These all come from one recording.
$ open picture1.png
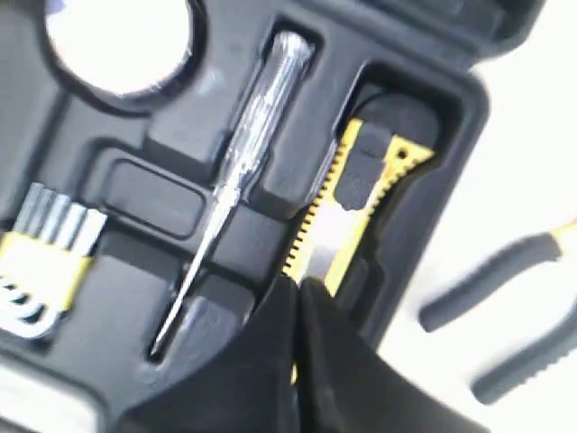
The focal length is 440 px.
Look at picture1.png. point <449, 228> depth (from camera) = 0.207m.
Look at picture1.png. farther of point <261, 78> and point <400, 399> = Point <261, 78>.
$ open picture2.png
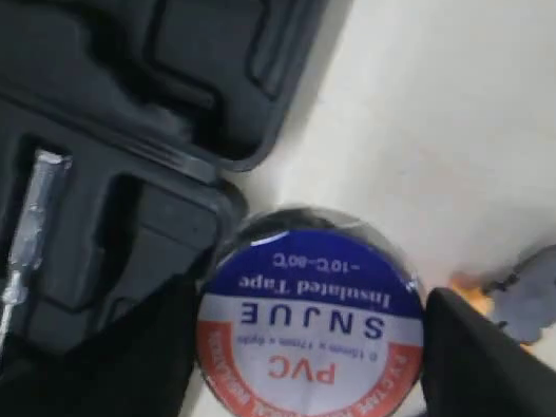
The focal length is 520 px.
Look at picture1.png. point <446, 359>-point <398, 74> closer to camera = Point <398, 74>.
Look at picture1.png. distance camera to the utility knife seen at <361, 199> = 0.187m.
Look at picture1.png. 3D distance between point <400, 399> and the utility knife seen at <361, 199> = 0.128m.
